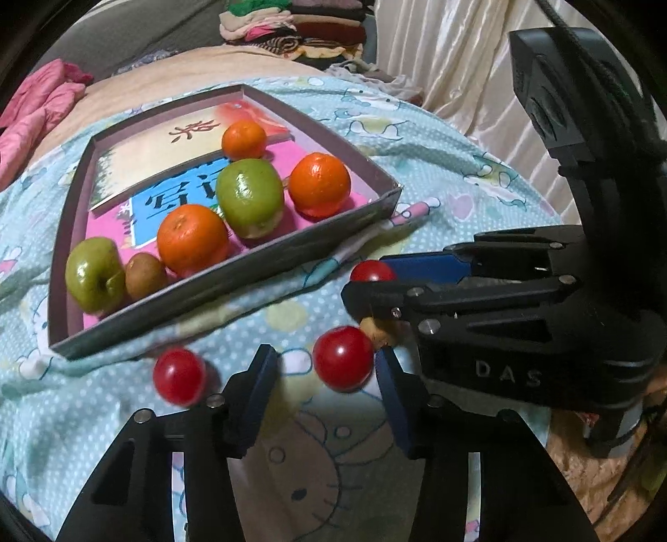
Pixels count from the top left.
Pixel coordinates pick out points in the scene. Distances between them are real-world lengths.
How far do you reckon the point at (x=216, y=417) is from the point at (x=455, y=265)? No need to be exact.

5 inches.

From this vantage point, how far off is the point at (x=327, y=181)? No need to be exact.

6 inches.

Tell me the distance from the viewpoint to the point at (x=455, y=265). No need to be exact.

5 inches.

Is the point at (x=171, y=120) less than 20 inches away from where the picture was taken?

Yes.

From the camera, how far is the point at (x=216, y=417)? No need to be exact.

3 inches.

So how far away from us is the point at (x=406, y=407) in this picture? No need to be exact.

3 inches.

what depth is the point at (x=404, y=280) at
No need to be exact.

4 inches.

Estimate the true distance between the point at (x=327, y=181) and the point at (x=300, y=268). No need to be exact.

2 inches.

